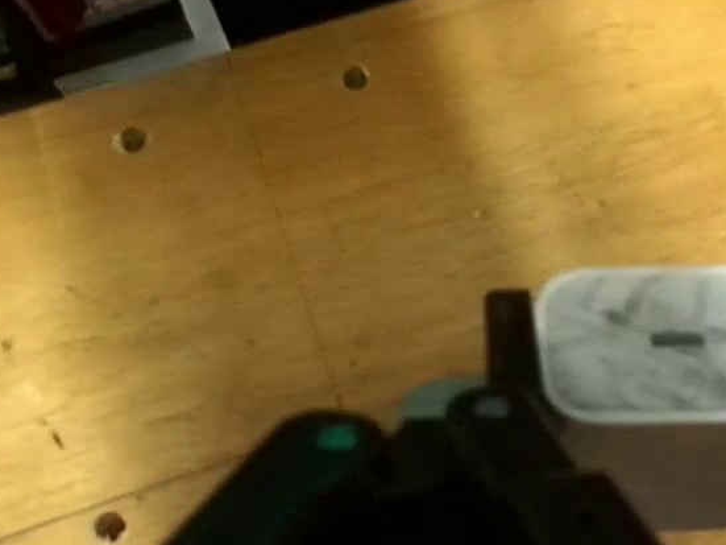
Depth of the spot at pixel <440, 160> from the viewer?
Looks like 0.345 m.

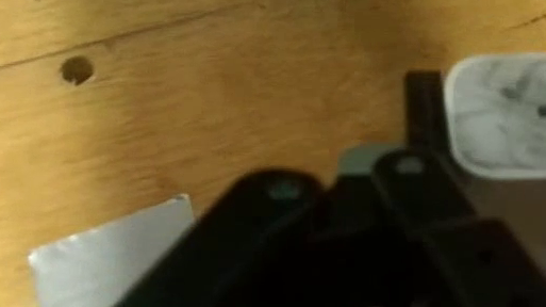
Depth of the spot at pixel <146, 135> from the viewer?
Looks like 0.256 m.

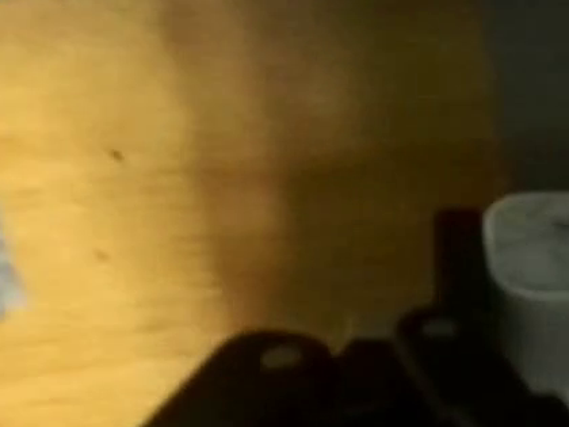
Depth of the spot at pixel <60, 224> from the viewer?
Looks like 0.179 m.

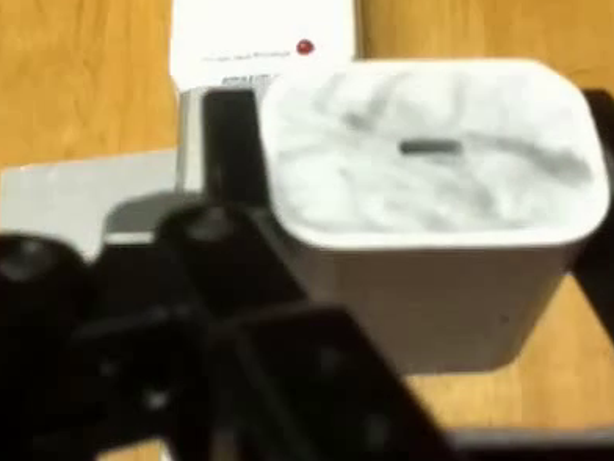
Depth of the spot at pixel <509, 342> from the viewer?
Looks like 0.170 m.

